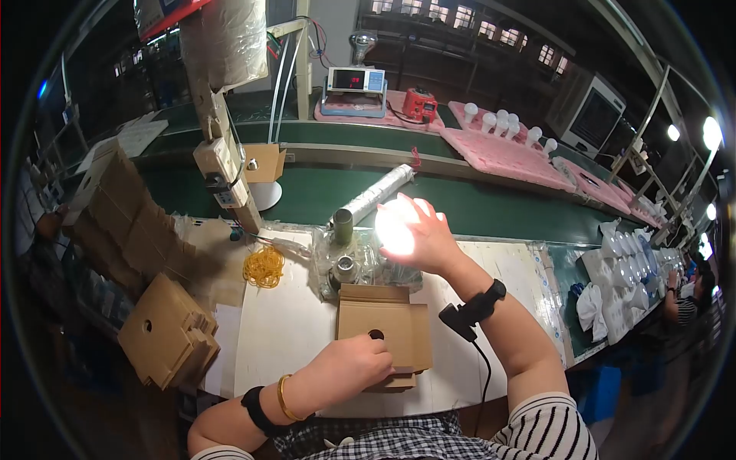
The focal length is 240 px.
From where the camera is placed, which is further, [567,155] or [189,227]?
[567,155]

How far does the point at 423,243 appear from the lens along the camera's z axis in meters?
0.350

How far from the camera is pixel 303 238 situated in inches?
20.57

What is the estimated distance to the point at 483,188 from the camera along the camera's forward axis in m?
0.760

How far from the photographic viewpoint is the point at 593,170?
121.3 cm

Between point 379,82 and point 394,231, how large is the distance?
0.675 metres

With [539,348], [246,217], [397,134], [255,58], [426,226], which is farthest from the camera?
[397,134]

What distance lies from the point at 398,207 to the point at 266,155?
38.8cm

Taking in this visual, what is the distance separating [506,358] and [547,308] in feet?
1.185

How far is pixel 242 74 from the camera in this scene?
0.200 metres

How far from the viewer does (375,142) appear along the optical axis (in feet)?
3.079

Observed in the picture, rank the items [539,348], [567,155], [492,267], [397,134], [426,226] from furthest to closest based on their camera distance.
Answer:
[567,155] → [397,134] → [492,267] → [426,226] → [539,348]

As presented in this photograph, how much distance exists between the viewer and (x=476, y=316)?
0.313 meters

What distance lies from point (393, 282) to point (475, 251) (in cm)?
25.1

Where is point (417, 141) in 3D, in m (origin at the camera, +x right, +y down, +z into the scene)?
(0.168, -0.367, 0.909)

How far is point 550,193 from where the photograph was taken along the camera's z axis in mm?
763

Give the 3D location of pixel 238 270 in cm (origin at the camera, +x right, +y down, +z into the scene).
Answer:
(-30.6, 8.8, 45.4)

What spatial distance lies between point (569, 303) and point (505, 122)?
2.707ft

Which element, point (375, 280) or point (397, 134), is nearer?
point (375, 280)

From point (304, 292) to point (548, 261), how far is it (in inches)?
27.27

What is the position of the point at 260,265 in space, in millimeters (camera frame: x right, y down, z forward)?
(-246, 73, 456)

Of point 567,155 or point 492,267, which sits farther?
point 567,155

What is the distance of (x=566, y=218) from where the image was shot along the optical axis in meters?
0.760
